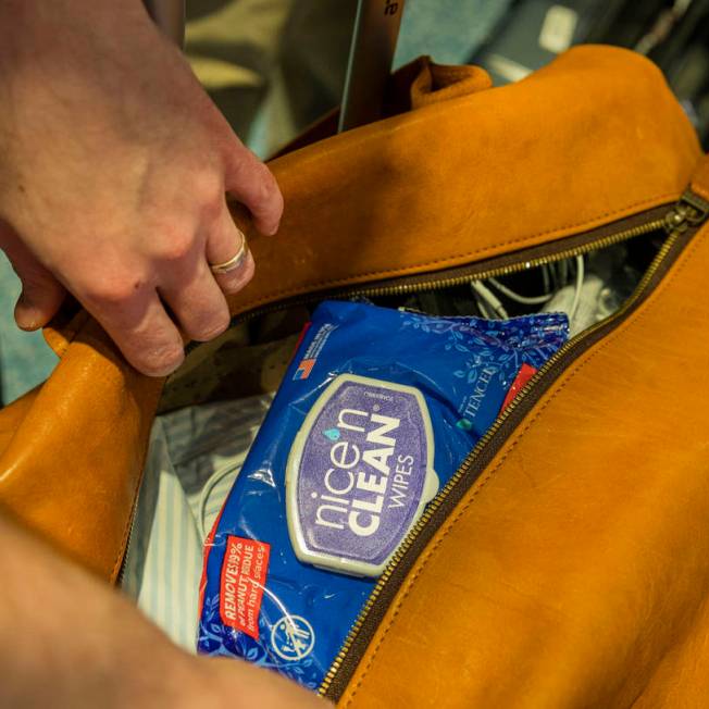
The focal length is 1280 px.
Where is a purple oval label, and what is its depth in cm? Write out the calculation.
Location: (360, 474)
Endpoints: (334, 568), (384, 383)
Size in the image = sqrt((384 - 334)**2 + (568 - 383)**2) = 192 px
Actual size ~ 8.4 cm
Depth = focal length * actual size / size in the image = 1280 * 8.4 / 192 = 56.0 cm
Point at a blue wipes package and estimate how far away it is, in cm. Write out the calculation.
Location: (351, 471)
Endpoints: (218, 654), (465, 318)
Size in the image = sqrt((465 - 218)**2 + (654 - 318)**2) = 417 px
Actual size ~ 18.3 cm
Depth = focal length * actual size / size in the image = 1280 * 18.3 / 417 = 56.2 cm
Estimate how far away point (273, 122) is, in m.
0.786
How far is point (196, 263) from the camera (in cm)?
48.2
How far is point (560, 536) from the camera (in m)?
0.515
